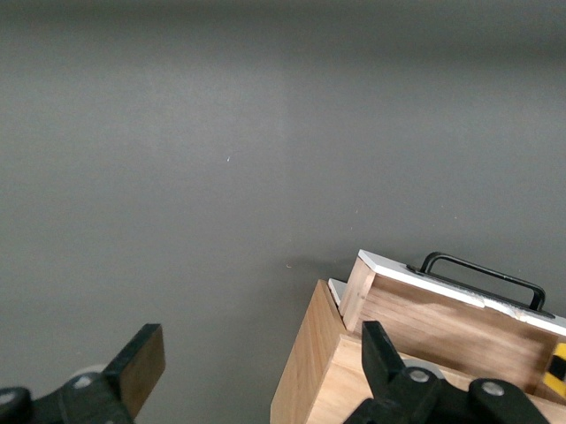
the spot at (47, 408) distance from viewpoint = 10.2 centimeters
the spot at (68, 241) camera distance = 56.0 centimeters
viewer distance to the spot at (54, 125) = 53.4 centimeters
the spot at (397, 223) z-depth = 57.4 centimeters
